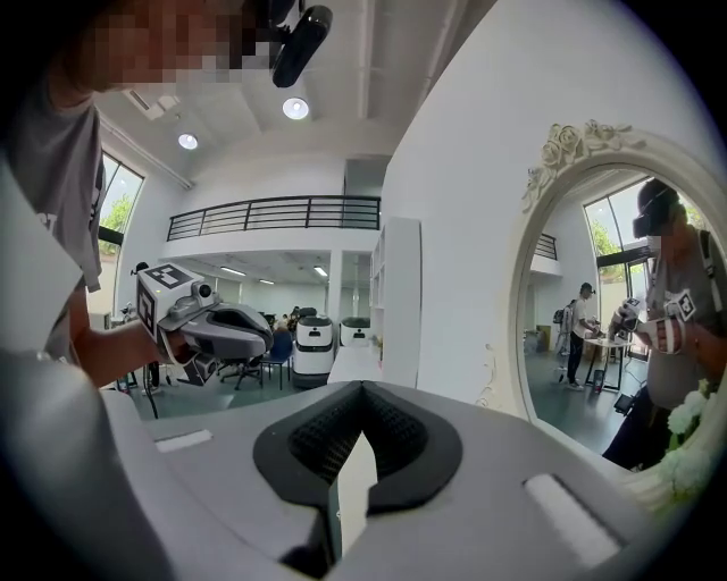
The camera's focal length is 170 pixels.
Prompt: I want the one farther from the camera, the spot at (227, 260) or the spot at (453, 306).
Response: The spot at (227, 260).

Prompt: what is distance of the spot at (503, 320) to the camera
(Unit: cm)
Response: I'd estimate 39.7 centimetres.

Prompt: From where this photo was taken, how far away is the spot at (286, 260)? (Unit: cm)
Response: Maybe 385.1 centimetres.

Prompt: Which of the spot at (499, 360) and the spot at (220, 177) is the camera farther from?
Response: The spot at (220, 177) sits farther back.

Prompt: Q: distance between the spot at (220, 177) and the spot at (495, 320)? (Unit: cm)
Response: roughly 616.8 centimetres

